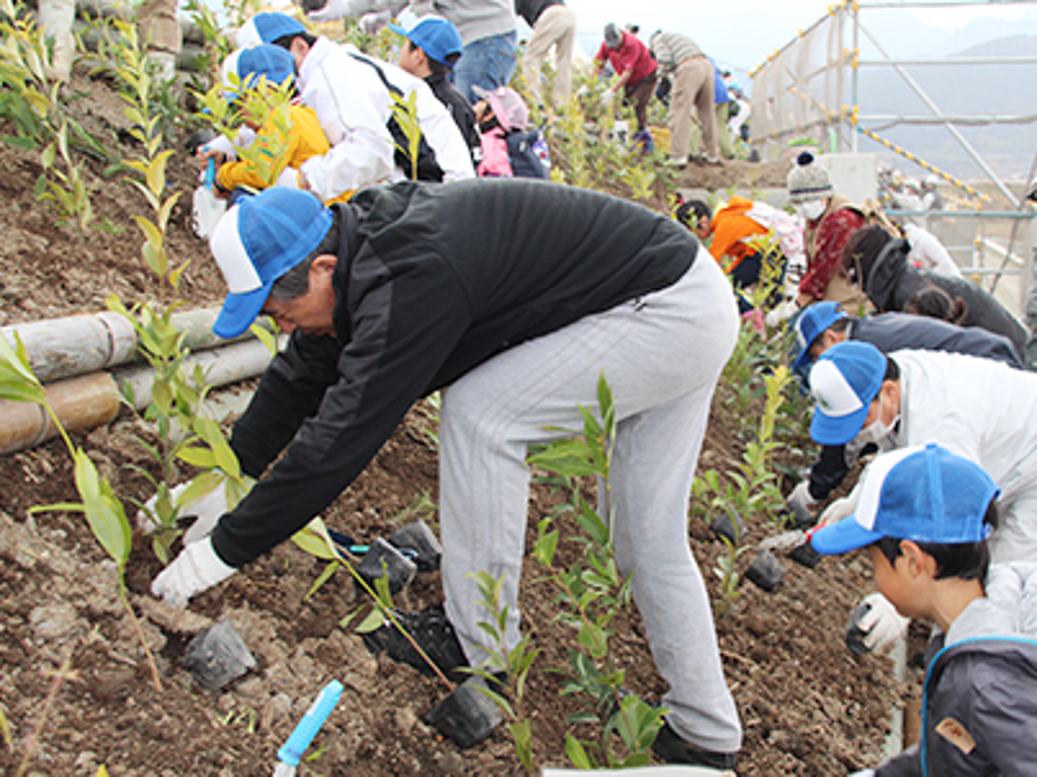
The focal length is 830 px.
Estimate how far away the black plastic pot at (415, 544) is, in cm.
227.1
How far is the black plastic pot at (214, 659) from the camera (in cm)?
170.8
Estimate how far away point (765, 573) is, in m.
2.986
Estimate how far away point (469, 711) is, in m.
1.808
